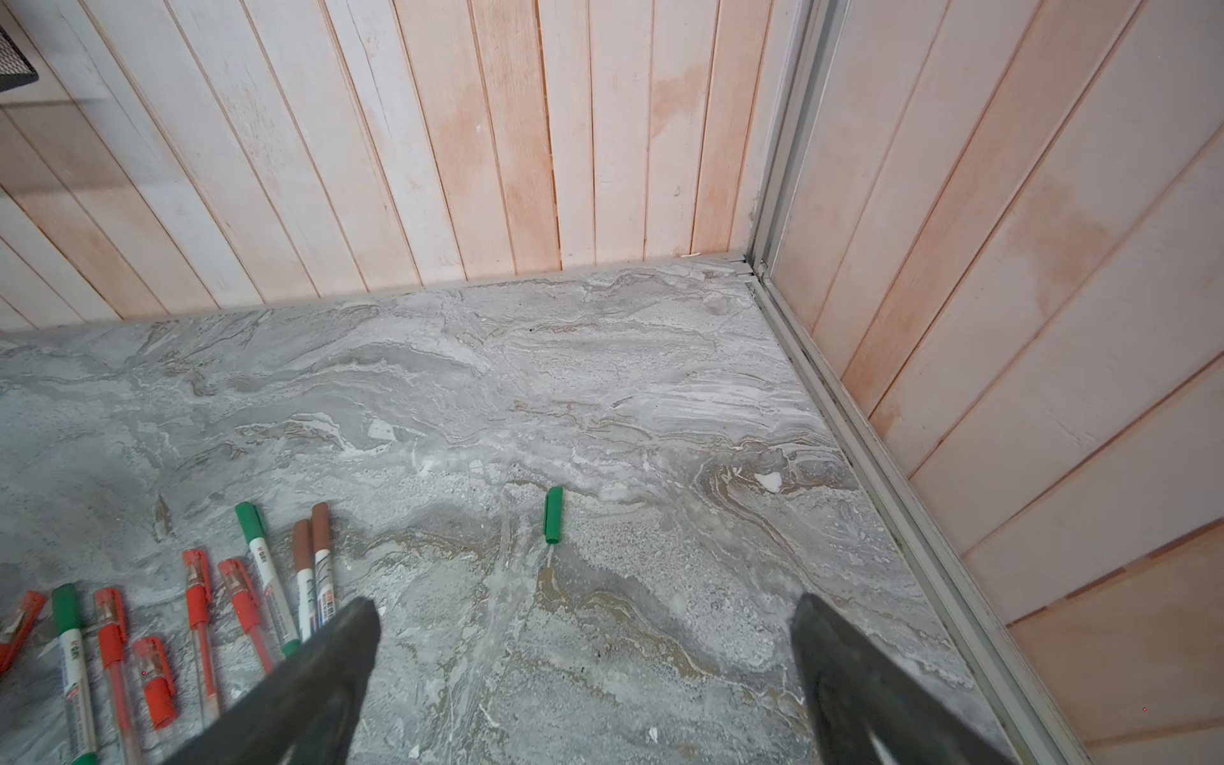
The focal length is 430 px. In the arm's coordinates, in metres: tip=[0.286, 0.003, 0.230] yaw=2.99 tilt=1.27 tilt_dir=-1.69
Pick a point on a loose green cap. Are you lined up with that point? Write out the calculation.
Loose green cap: at (553, 515)
Spot straight below the gripper: (609, 757)
Gap right in the image ≈ -0.037 m
Gap up in the image ≈ 0.138 m
Image right, in the arm's axes = (cos(yaw), sin(yaw)) = (cos(2.99), sin(2.99)) = (-0.989, 0.151)
Image up, in the arm's axes = (-sin(yaw), cos(yaw)) = (-0.151, -0.989)
Move = gap right × image right + gap up × image up = -0.037 × (-0.989, 0.151) + 0.138 × (-0.151, -0.989) = (0.016, -0.142) m
Target = tip + move = (0.286, 0.003) + (0.016, -0.142) = (0.302, -0.139) m
Distance to move = √(0.016² + (-0.142)²) = 0.143 m
Lined up (within 0.02 m)? 0.143 ≥ 0.02, so no
